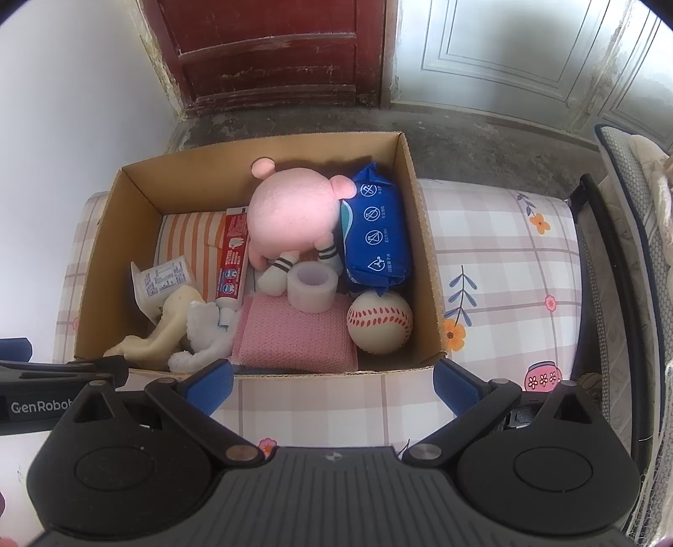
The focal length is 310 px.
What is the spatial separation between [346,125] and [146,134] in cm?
72.1

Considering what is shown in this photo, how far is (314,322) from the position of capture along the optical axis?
0.919 feet

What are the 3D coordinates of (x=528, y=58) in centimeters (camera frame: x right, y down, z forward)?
(67.8, -80.0, 71.3)

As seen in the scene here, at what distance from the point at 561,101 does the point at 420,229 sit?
1243 mm

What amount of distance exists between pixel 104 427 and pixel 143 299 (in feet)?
0.856

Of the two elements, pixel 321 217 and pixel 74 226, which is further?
pixel 74 226

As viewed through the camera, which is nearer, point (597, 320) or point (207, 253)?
point (207, 253)

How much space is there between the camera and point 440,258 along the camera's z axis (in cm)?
34.3

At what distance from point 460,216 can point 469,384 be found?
312 millimetres

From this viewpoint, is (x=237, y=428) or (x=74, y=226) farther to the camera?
(x=74, y=226)

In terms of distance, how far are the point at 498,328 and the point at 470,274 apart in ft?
0.230

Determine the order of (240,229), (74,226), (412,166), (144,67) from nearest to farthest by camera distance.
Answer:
1. (412,166)
2. (240,229)
3. (74,226)
4. (144,67)

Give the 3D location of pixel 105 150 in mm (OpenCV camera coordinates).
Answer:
(-675, -407, 680)

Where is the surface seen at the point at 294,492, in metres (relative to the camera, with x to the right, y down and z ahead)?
(-0.007, 0.035, 0.046)

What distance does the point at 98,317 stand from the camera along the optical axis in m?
0.237

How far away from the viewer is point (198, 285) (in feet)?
1.093

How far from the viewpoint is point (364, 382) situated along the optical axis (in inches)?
11.77

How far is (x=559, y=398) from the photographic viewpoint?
68 mm

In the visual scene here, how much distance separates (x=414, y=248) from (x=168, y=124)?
47.07 inches

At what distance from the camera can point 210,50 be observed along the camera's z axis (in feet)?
2.608

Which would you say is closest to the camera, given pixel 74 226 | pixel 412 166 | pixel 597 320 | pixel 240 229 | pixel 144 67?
pixel 412 166

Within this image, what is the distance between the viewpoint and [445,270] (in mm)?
338

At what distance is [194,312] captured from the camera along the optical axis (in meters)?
0.242
